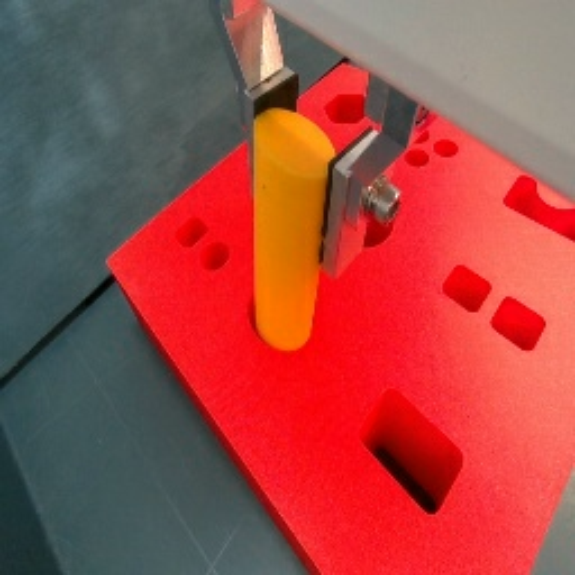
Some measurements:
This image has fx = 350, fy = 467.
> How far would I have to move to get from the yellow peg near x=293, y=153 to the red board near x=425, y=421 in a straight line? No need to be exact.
Approximately 10 centimeters.
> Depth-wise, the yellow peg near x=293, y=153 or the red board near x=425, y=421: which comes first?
The yellow peg.
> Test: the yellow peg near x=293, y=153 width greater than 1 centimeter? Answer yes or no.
Yes.
